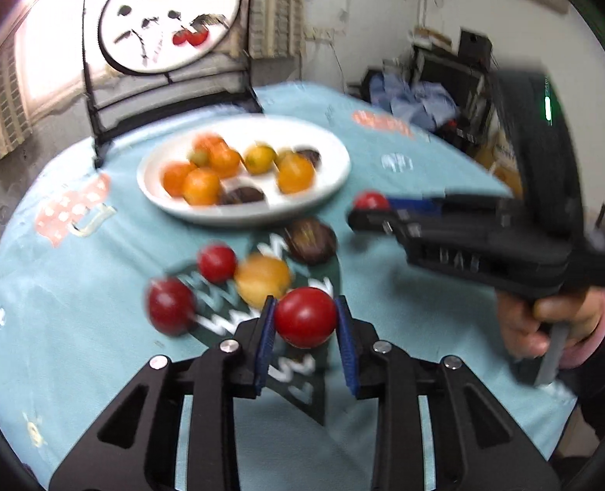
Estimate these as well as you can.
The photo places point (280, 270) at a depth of 159 mm.
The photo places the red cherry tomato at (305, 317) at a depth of 102 mm.
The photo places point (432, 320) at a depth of 162 mm.
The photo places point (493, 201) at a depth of 120 mm.
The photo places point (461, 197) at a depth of 142 mm.
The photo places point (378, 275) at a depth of 190 mm.
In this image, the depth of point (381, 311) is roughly 169 mm.
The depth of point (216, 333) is 150 mm.
